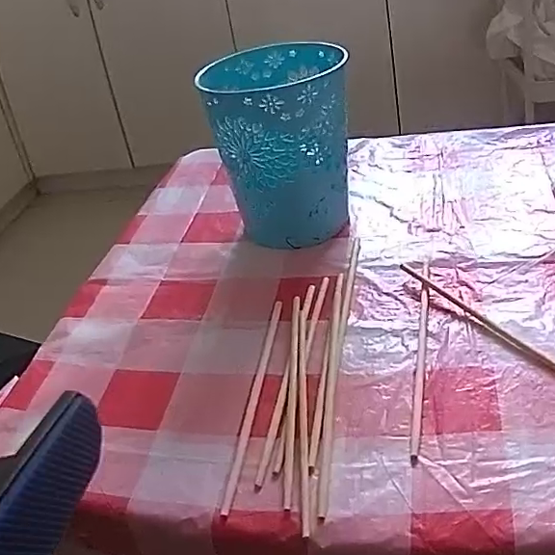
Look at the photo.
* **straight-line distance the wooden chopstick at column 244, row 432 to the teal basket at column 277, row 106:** 24.5 cm
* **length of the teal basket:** 19.6 cm
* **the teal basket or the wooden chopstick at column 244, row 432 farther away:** the teal basket
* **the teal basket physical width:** 11.0 cm
